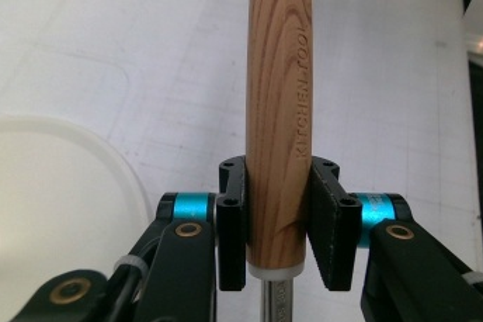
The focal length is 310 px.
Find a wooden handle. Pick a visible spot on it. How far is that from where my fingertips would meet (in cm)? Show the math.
Where the fingertips would meet: at (273, 189), depth ≈ 11.4 cm
Wooden handle: at (278, 54), depth ≈ 8.0 cm
Forward = object depth - fingertip depth = 8.0 - 11.4 = -3.4 cm
Right of the fingertips ≈ -0.1 cm
Down from the fingertips ≈ -3.8 cm
Straight-line distance = √(forward² + right² + down²) = √((-3.4)² + (-0.1)² + (-3.8)²) = 5.1 cm
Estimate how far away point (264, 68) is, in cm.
8.2
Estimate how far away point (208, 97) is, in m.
0.249
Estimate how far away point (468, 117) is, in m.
0.249
